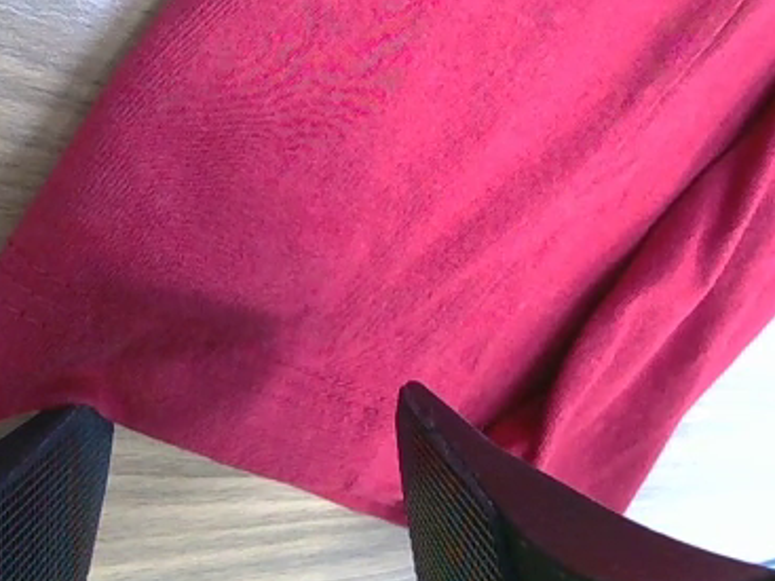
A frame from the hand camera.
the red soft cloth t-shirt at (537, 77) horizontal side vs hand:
right
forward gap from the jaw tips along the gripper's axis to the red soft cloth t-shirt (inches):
2.2
